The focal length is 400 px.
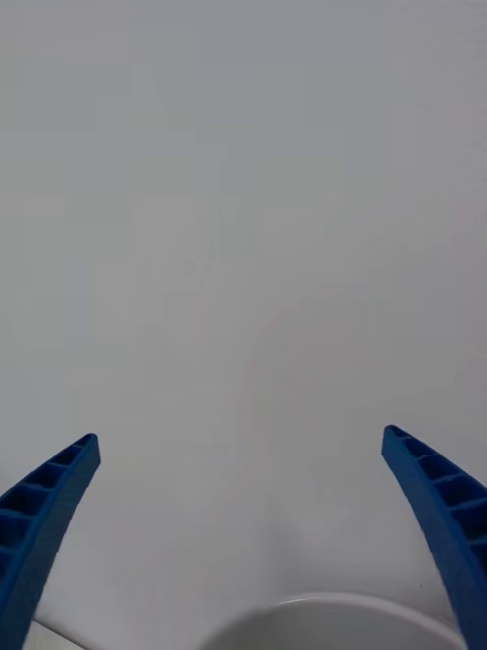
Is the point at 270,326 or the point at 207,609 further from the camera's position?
the point at 207,609

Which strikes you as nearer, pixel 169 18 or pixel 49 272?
pixel 169 18

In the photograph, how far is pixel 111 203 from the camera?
0.949 feet

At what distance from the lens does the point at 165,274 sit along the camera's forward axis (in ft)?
0.92

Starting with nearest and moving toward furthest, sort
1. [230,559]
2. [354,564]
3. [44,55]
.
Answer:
[354,564] → [230,559] → [44,55]

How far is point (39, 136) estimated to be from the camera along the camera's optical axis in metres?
0.31

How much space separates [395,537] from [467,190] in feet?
0.66

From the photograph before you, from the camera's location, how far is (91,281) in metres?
0.30

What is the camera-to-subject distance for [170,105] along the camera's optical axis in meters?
0.27

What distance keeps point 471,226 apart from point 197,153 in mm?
171

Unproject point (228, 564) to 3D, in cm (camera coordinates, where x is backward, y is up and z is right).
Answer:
(-27.4, -16.6, -0.9)

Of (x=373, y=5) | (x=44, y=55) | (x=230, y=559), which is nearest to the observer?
(x=373, y=5)

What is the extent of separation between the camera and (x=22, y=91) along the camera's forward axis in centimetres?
31.9

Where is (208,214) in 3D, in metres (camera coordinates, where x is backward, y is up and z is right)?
(-0.261, 0.073, -0.022)

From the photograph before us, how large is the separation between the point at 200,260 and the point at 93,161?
11.6 cm

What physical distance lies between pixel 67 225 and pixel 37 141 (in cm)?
7.6

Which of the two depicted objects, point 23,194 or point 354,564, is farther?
point 23,194

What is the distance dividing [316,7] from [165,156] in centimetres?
12.5

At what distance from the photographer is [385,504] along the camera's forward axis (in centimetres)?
23.3

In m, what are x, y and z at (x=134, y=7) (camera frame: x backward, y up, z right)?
(-0.273, 0.220, -0.075)

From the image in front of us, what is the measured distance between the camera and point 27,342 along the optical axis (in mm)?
339

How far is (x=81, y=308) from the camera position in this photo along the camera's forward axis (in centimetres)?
31.1

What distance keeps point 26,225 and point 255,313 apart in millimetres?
212
